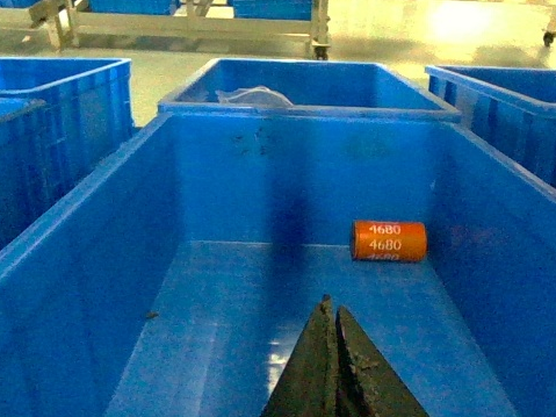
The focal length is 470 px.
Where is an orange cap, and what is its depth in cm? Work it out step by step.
Location: (389, 241)
Endpoints: (353, 240), (427, 242)
Span in the image = sqrt((427 - 353)**2 + (242 - 240)**2) = 74 px
Actual span ~ 8.3 cm
Distance = focal length * actual span / span in the image = 470 * 8.3 / 74 = 52.7 cm
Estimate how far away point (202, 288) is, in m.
0.483
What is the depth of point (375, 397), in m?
0.071
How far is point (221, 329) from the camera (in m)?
0.430
